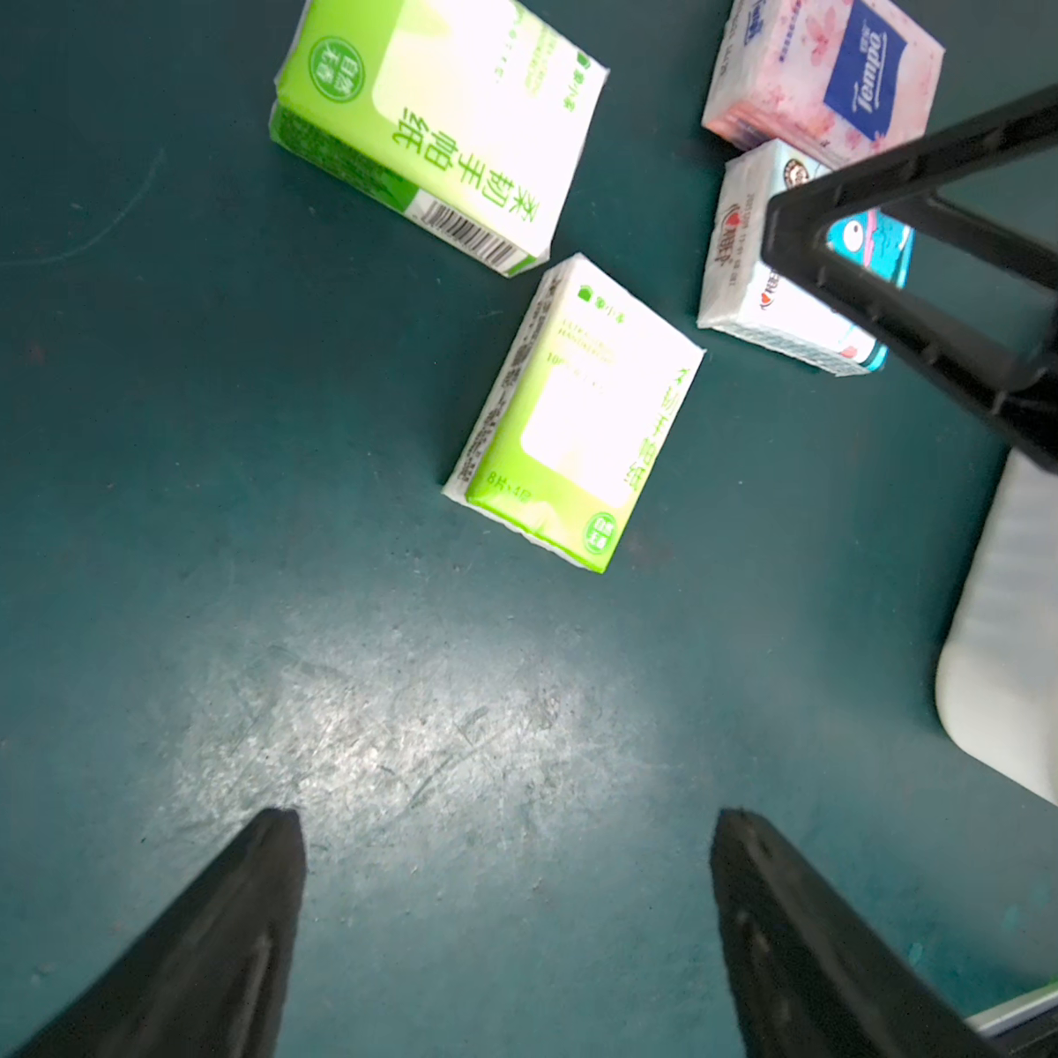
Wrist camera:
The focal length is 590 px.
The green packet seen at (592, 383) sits 17 centimetres from the camera.
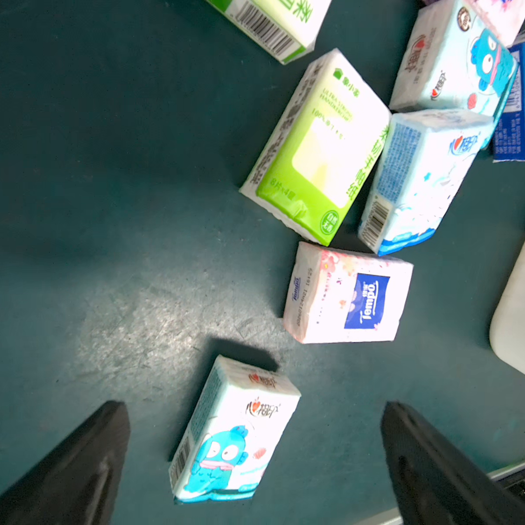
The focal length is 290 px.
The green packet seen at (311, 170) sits 14 centimetres from the camera.
